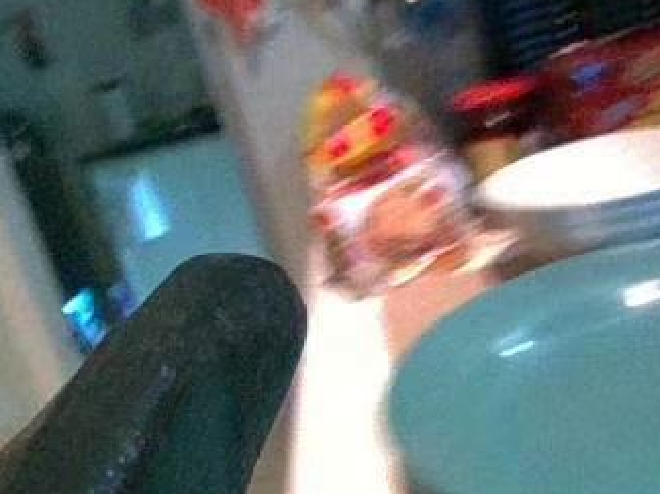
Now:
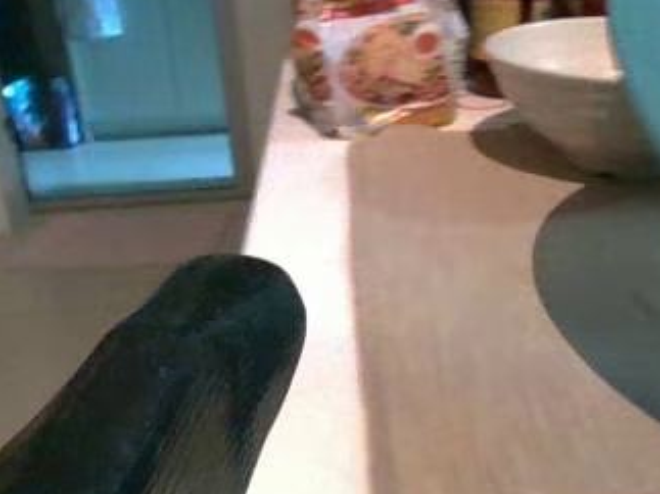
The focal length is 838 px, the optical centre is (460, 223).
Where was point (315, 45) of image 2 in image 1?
[333, 222]
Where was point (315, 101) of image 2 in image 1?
[344, 268]
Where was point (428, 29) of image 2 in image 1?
[431, 185]
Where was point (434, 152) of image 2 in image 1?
[458, 292]
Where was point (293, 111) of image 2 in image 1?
[325, 282]
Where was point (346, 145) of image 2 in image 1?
[379, 302]
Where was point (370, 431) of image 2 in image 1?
out of view
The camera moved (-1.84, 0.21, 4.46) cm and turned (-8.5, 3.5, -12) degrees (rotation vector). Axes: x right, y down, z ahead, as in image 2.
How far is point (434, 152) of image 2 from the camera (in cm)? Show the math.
In image 1: (458, 292)
Lens distortion: small
Corrected for the turn = (458, 292) rotated by (8.5, -3.5, 12) degrees = (406, 161)
Parallax in x = 406 − 434 = -28 px
Pixels from centre = 406 − 460 = -54 px
Depth = (focal length × move right − pixels from centre × move ahead) / parallax = (838 × (-1.84) − (-54) × 4.46) / (-28) = (-1541.92 − (-240.84)) / (-28) = -1301.08 / (-28) = 46.5 cm
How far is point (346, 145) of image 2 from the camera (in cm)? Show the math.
In image 1: (379, 302)
Lens distortion: small
Corrected for the turn = (379, 302) rotated by (8.5, -3.5, 12) degrees = (326, 154)
Parallax in x = 326 − 346 = -20 px
Pixels from centre = 326 − 460 = -134 px
Depth = (focal length × move right − pixels from centre × move ahead) / parallax = (838 × (-1.84) − (-134) × 4.46) / (-20) = (-1541.92 − (-597.64)) / (-20) = -944.28 / (-20) = 47.2 cm
